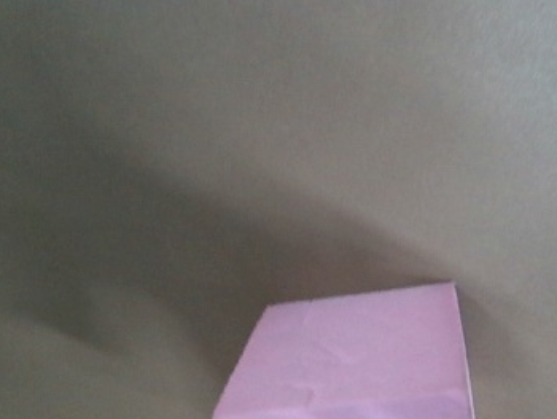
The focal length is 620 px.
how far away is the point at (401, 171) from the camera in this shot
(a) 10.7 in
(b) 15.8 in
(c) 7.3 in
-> c
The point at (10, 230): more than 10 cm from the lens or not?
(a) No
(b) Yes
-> b
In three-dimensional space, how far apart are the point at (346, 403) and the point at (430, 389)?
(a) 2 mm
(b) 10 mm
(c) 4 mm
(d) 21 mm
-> d
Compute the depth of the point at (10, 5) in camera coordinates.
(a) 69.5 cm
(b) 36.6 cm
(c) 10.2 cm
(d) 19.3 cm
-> d
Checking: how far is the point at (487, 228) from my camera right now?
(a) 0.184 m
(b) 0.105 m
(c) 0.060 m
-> a
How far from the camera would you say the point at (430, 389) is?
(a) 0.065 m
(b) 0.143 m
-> b
